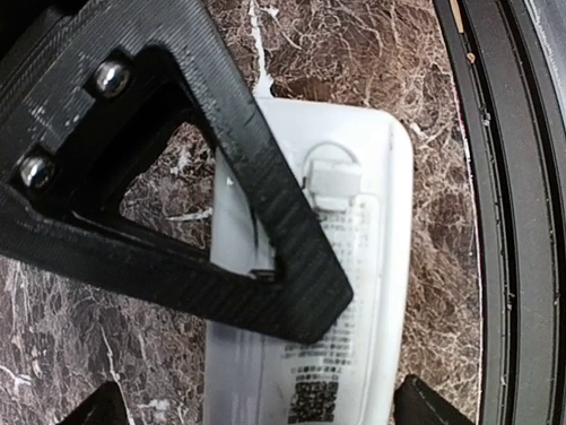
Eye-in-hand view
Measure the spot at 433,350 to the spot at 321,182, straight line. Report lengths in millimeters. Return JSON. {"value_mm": 147}
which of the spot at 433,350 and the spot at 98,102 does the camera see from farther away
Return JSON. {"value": "spot at 433,350"}
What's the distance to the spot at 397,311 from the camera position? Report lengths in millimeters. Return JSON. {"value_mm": 82}
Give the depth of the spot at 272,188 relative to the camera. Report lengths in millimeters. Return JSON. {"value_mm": 70}
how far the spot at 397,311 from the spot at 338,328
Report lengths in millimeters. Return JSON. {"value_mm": 14}
